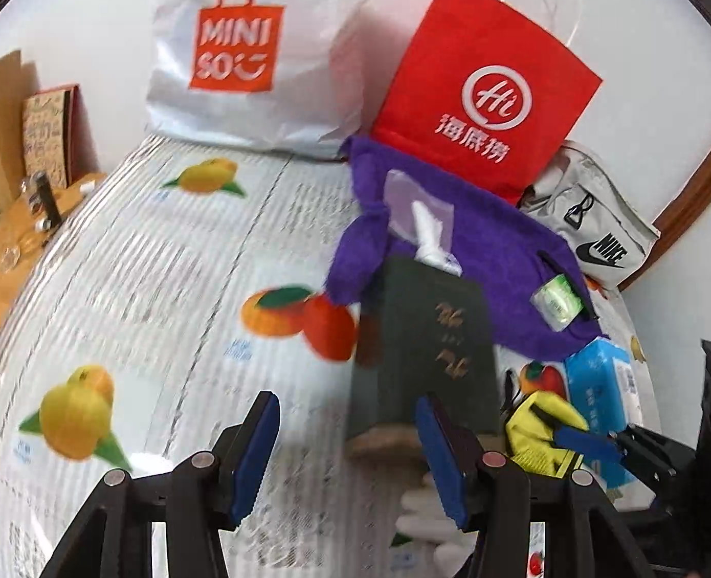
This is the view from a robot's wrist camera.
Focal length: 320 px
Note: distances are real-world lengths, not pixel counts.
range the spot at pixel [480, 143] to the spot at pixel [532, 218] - 14.0 cm.
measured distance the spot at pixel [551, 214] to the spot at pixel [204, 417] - 50.4 cm.
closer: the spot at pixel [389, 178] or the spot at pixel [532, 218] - The spot at pixel [389, 178].
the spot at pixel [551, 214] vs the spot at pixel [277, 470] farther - The spot at pixel [551, 214].
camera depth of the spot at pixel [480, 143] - 34.3 cm.
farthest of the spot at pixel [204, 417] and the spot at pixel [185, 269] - The spot at pixel [185, 269].
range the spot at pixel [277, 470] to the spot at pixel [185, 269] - 15.3 cm.
